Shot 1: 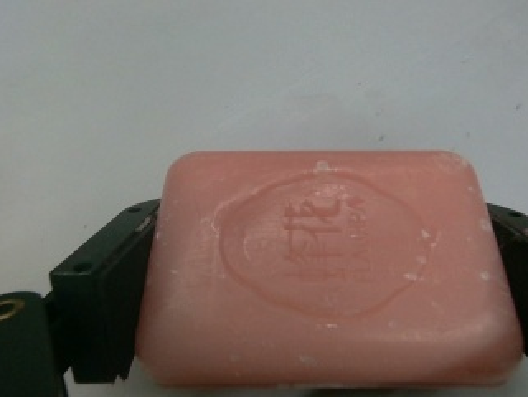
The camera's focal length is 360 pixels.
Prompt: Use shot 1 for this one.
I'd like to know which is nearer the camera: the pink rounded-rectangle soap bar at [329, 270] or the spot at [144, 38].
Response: The pink rounded-rectangle soap bar at [329, 270]

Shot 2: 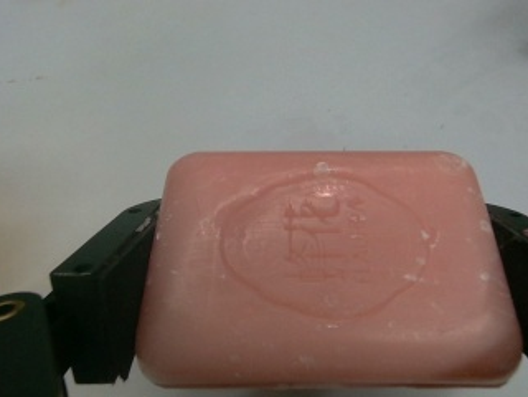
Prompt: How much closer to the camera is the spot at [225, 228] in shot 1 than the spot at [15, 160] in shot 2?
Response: 9.6cm

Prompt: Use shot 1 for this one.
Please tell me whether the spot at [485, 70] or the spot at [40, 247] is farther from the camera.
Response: The spot at [485, 70]

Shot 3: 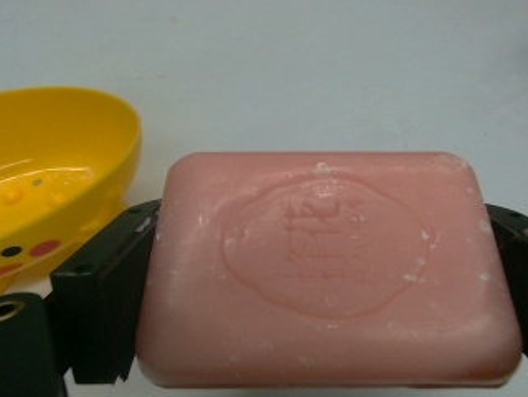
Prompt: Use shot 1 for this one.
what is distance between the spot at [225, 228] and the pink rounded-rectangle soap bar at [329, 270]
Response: About 2.2cm

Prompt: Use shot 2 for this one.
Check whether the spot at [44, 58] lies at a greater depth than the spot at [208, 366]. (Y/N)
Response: Y

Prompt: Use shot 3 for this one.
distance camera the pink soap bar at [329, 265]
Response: About 7.0cm

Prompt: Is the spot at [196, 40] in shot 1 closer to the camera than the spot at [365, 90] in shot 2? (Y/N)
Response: Y

